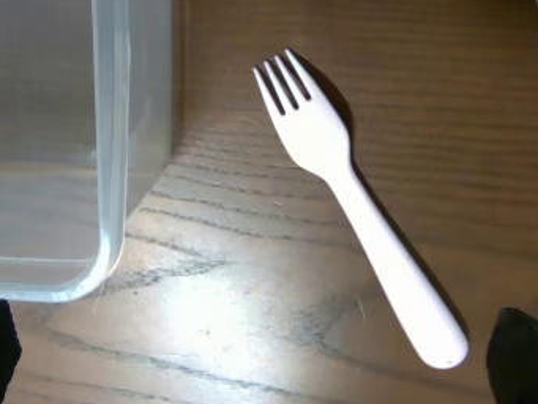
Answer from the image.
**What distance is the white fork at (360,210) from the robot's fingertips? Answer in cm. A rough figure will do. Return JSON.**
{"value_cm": 14}

